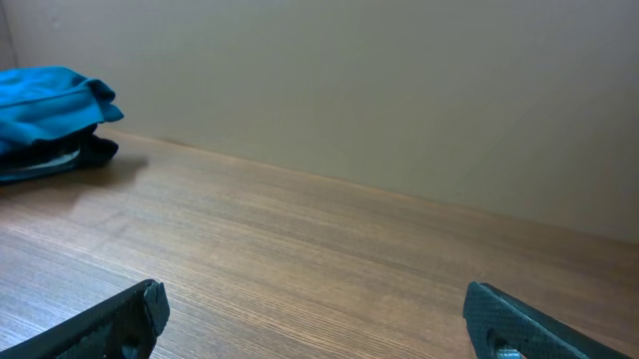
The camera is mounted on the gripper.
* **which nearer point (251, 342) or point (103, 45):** point (251, 342)
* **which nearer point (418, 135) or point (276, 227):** point (276, 227)
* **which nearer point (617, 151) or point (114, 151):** point (617, 151)
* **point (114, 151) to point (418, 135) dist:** 0.547 m
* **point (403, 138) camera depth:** 0.567 m
